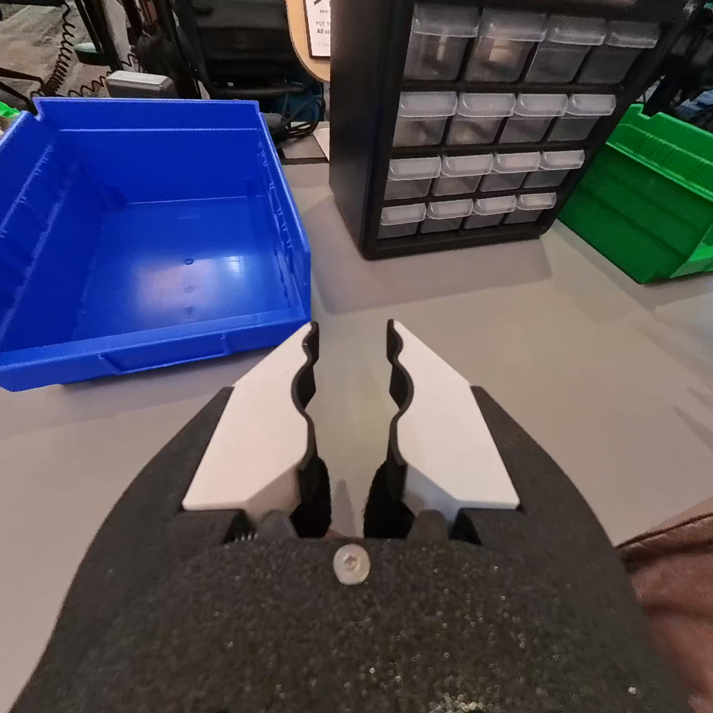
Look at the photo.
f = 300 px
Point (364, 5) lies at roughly 22.4 cm from the camera.
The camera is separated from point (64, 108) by 29.9 cm.
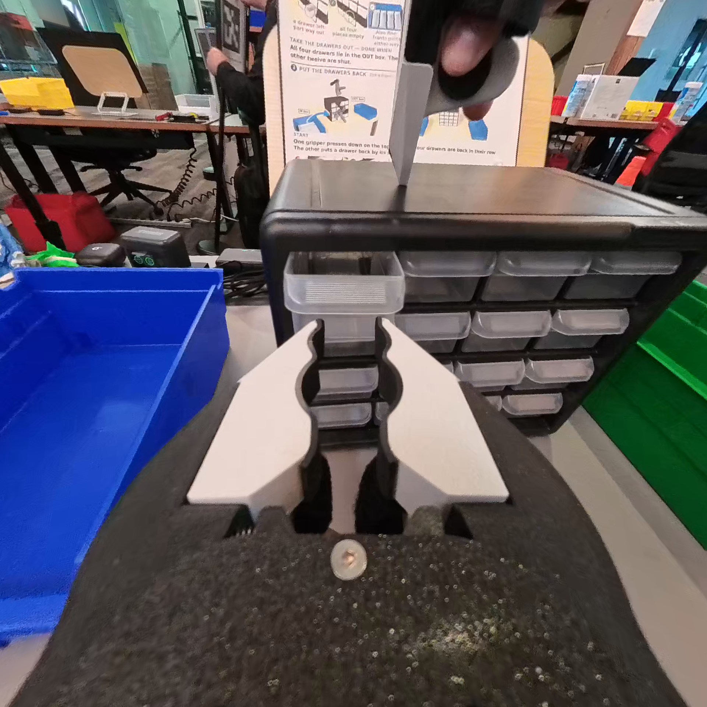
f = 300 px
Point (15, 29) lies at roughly 371.3 cm from the camera.
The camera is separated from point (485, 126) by 35.8 cm.
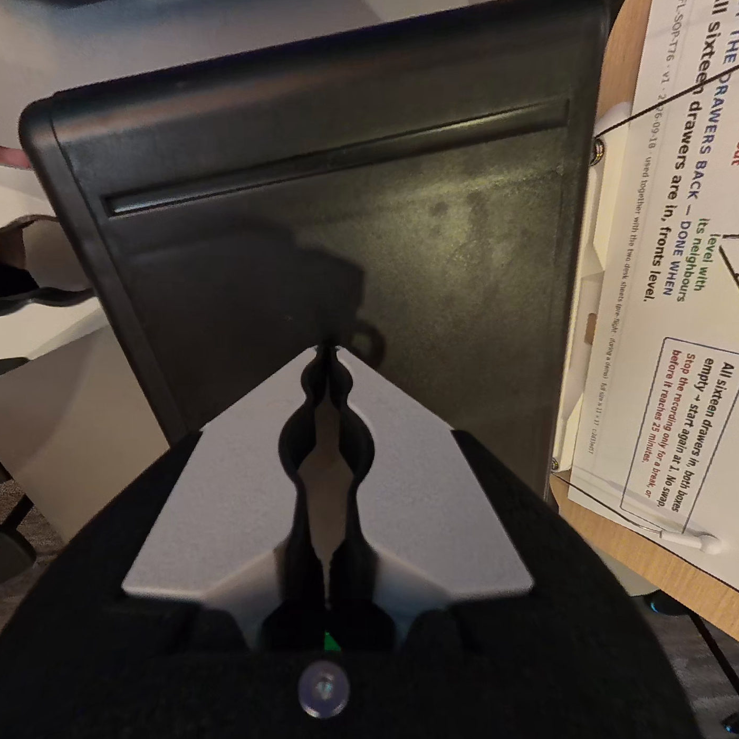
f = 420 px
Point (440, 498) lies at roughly 7.9 cm from the camera.
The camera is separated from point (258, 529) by 7.0 cm.
